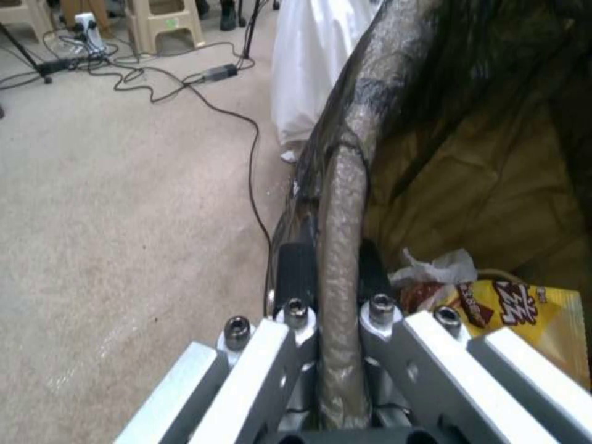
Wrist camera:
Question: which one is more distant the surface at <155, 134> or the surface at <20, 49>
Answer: surface at <20, 49>

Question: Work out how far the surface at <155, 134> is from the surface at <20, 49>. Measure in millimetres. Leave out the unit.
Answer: 958

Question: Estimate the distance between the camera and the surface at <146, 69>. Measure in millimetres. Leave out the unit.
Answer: 1410

